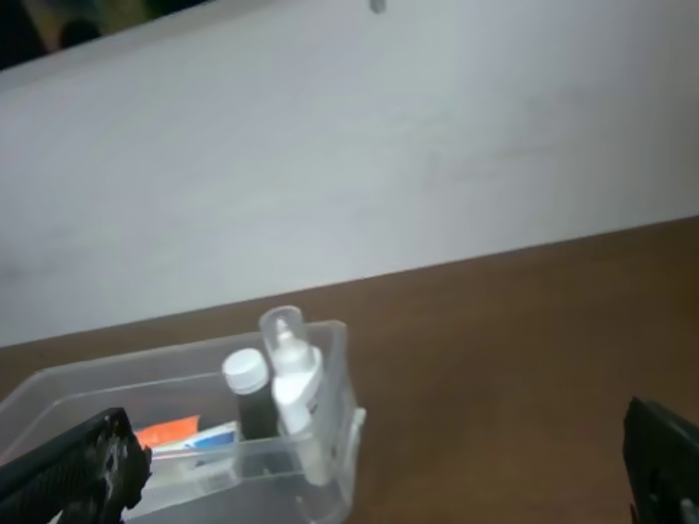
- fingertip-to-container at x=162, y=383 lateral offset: left: 190 millimeters
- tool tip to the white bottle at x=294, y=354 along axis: 209 millimeters
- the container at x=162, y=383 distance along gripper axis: 286 millimeters
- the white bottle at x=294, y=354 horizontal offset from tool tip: left: 48 millimeters
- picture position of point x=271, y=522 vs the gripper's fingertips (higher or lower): lower
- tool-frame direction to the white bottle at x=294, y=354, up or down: down
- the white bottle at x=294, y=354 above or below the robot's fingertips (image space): above
